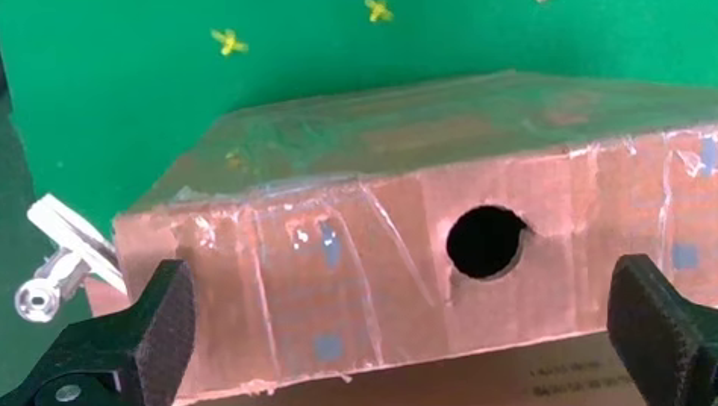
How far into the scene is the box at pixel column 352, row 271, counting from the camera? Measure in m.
Approximately 0.152 m.
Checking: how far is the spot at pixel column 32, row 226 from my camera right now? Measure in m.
About 0.395 m from the camera.
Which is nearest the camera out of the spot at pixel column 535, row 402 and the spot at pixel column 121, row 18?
It looks like the spot at pixel column 535, row 402 is nearer.
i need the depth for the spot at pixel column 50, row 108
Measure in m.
Its depth is about 0.374 m.
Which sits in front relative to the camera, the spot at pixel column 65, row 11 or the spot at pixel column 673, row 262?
Looks like the spot at pixel column 673, row 262.
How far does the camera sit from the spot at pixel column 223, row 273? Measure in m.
Depth: 0.150 m.
